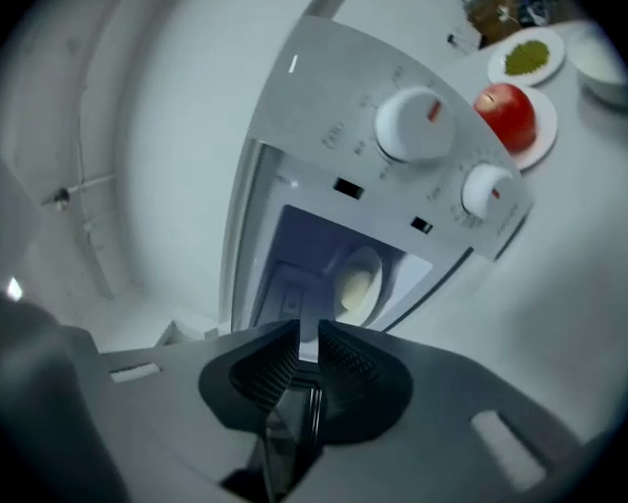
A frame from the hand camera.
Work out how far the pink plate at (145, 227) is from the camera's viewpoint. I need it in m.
This image doesn't seem to have a pink plate in it.
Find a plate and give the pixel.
(355, 283)
